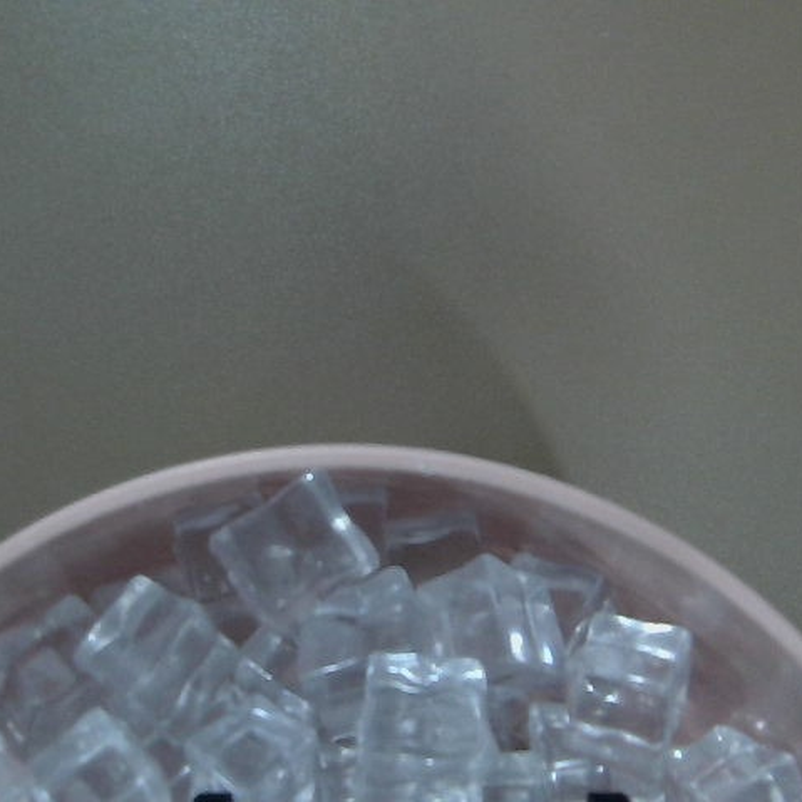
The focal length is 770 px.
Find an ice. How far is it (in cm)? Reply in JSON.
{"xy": [287, 551], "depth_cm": 15.6}
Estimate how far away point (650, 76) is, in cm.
21.0
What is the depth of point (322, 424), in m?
0.219
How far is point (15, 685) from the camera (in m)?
0.156
